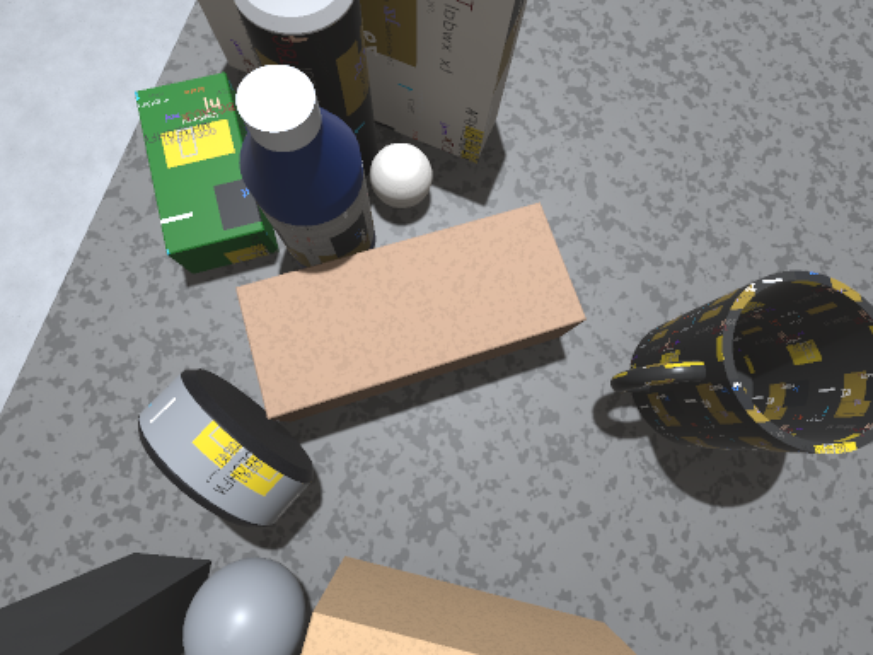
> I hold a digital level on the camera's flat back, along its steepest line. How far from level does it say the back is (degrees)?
13
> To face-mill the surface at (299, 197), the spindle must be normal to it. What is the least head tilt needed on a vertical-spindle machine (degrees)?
61
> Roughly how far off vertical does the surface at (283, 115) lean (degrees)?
90
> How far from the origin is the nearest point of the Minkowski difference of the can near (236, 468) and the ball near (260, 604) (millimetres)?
20
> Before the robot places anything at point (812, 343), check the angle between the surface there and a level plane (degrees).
90
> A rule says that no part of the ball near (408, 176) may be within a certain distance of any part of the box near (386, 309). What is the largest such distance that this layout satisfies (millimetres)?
34
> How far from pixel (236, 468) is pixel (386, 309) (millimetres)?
105
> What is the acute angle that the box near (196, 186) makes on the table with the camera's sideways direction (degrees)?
73
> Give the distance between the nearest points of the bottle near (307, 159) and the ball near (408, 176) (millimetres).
9
